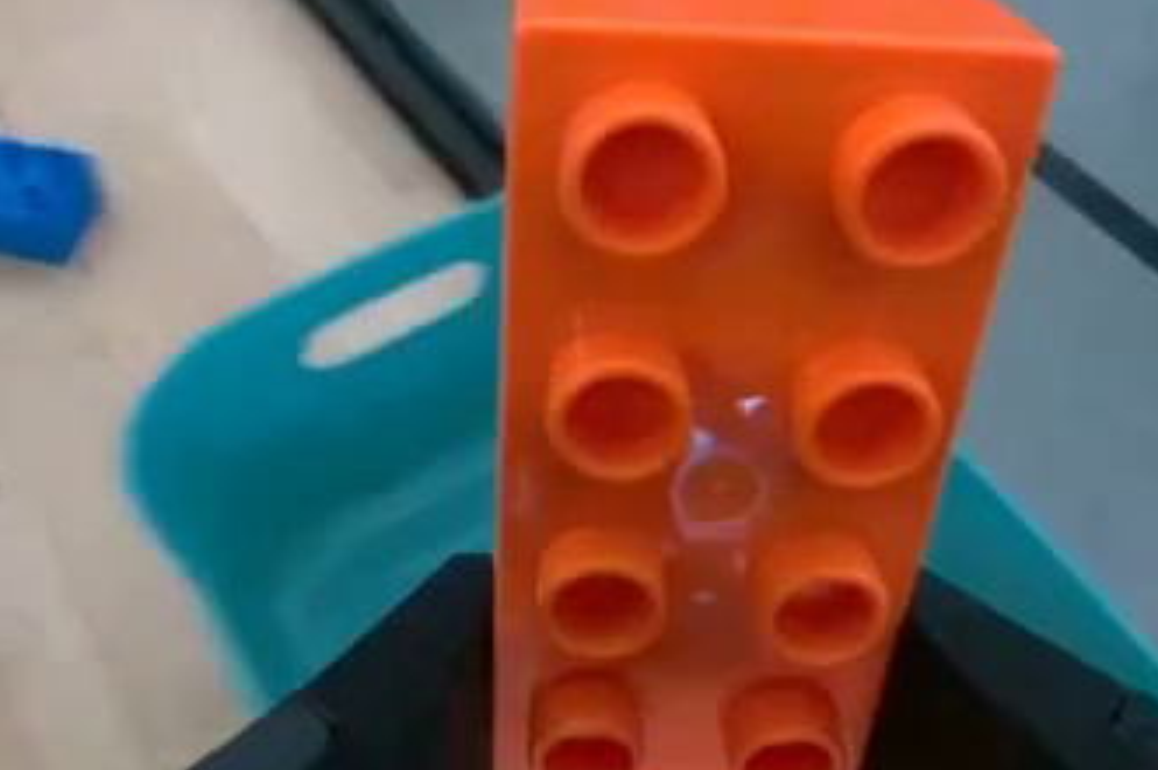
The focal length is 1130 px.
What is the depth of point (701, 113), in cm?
6.5
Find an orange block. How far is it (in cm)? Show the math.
Location: (760, 523)
Edge pixels: (501, 418), (948, 446)
Apparent size = sqrt((948 - 501)^2 + (446 - 418)^2) = 448 px
Real size: about 3.0 cm
Distance = focal length * real size / apparent size = 1130 * 3.0 / 448 = 7.6 cm
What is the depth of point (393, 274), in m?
0.256
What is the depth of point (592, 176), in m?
0.067
